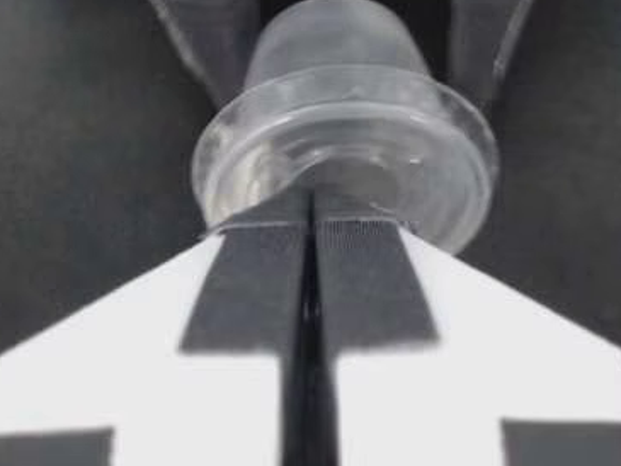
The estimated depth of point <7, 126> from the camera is 7.6in.
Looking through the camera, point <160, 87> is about 7.6in away.
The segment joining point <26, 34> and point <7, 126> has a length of 0.7in.
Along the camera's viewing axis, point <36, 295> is 7.2in out.
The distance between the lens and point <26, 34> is 7.8in.
